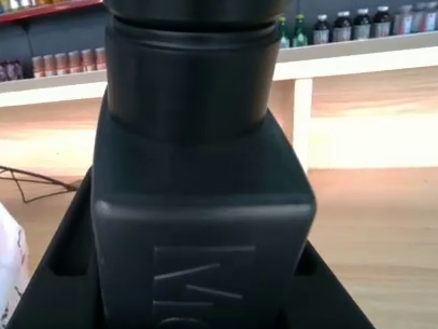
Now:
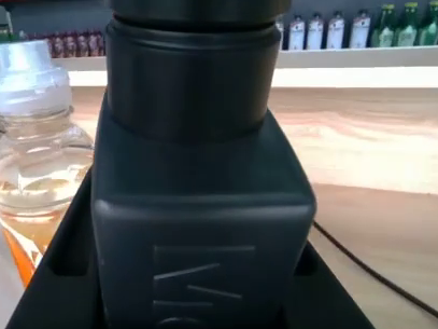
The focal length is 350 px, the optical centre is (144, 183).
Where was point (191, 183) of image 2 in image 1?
on the gripper
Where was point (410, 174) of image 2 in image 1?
hidden
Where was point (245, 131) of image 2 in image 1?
on the gripper
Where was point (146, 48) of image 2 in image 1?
on the gripper
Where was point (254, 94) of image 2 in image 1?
on the gripper
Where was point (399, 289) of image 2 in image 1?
hidden
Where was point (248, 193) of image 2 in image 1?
on the gripper
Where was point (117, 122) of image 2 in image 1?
on the gripper
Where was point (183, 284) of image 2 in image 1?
on the gripper
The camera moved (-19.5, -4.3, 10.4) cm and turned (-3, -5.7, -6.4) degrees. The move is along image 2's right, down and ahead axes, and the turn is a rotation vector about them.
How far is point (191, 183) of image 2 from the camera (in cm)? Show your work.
Match in image 1: it moves with the camera, so can't triangulate
Depth: about 5.7 cm
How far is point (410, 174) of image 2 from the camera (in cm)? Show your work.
Match in image 1: hidden, so can't triangulate
Depth: about 45.0 cm
